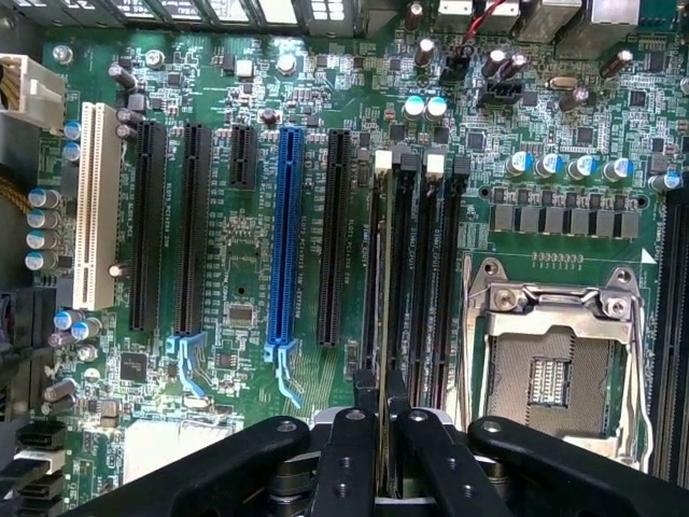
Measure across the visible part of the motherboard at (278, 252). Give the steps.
Physical size ≈ 27.1 cm
Opposite edges: (30, 268), (664, 228)
Size in pixels = sqrt((664 - 30)^2 + (268 - 228)^2) = 635 px
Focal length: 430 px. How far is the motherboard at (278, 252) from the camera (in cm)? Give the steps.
Distance from the camera = focal length * physical size / size in pixels = 430 * 27.1 / 635 = 18.4 cm
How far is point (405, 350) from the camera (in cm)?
18.1
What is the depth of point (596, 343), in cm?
17.8
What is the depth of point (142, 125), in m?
0.176
